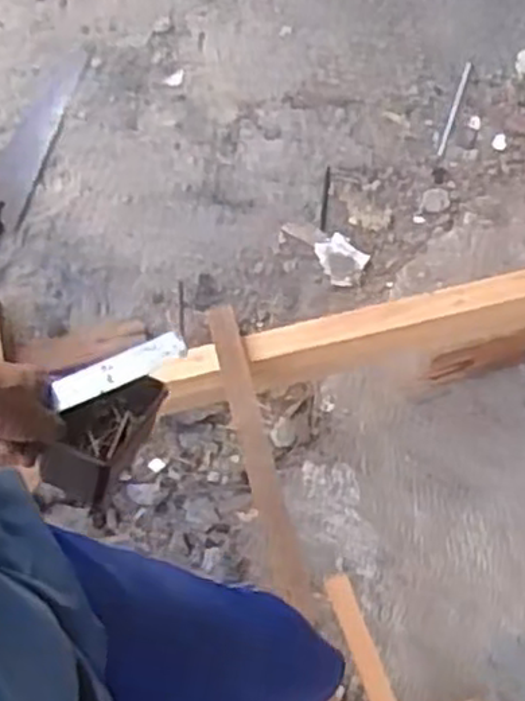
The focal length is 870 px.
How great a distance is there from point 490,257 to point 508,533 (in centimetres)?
51.2

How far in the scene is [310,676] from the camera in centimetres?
80.0

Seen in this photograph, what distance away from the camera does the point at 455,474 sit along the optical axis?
4.680 ft

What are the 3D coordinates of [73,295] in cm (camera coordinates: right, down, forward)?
(-32.3, -8.7, 158.5)

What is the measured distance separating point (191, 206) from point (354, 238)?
0.299 m

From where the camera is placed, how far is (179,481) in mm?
1462

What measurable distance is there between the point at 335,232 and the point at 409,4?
0.496m

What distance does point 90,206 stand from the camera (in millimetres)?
1635

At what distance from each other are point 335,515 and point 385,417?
0.627 ft

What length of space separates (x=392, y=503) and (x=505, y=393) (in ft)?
0.893

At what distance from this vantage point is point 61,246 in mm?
1615

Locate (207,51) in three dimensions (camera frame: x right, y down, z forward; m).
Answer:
(-0.092, -0.540, 1.724)

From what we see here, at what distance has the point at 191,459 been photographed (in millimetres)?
1476

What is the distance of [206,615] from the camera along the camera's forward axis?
0.729 metres

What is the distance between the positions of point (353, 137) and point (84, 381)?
1042 millimetres

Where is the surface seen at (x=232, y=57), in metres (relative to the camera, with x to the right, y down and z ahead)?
(-0.048, -0.532, 1.720)

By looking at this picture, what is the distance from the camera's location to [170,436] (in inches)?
58.48

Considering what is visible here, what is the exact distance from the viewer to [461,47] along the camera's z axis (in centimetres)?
175.3
